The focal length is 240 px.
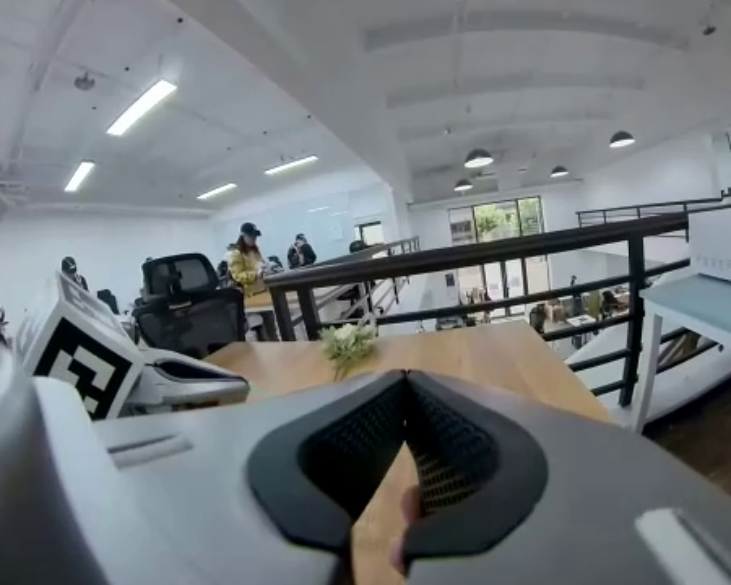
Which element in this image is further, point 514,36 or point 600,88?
point 600,88

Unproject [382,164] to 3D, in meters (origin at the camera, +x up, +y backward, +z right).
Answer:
(2.007, -3.550, 0.222)

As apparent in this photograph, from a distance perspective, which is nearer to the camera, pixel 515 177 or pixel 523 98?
pixel 523 98

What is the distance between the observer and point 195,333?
107.1 centimetres

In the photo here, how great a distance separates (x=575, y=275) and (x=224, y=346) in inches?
312.13

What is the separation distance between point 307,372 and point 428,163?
669.3 cm

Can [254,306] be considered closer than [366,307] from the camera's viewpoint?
Yes

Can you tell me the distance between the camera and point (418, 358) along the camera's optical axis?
678 mm

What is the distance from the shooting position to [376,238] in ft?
18.42

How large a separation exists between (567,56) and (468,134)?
2.97 m

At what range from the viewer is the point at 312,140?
4.91 metres

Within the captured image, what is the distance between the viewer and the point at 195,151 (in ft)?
14.11

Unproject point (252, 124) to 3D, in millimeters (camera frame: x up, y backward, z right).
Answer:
(3073, -3924, -2276)

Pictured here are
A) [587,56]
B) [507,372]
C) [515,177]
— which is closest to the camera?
[507,372]

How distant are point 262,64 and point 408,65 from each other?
308.9 cm

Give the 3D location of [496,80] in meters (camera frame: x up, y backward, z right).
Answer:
(3.807, -3.016, 2.236)

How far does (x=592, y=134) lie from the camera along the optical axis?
4.02 meters

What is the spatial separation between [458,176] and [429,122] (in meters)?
1.99

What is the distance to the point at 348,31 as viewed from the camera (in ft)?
6.30

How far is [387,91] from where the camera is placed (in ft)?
11.36

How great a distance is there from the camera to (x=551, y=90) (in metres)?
2.98

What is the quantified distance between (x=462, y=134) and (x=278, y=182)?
473.2 centimetres

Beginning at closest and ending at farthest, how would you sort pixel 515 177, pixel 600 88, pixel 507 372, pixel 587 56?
pixel 507 372 < pixel 587 56 < pixel 600 88 < pixel 515 177
